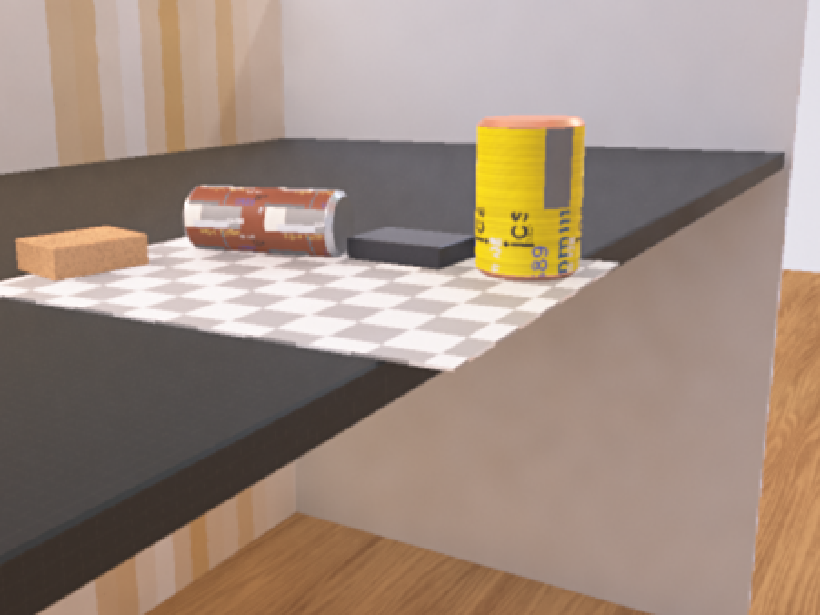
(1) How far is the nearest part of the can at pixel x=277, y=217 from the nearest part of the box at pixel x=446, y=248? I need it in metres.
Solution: 0.006 m.
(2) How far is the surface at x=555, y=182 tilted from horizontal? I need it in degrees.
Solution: 90°.
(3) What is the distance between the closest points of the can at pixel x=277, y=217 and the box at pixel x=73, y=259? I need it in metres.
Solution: 0.045 m.
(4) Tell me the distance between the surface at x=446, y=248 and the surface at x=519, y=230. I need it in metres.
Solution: 0.071 m.
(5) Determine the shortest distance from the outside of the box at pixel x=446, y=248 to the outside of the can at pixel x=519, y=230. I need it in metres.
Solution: 0.019 m.
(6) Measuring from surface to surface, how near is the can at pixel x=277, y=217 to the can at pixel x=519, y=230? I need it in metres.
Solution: 0.110 m.
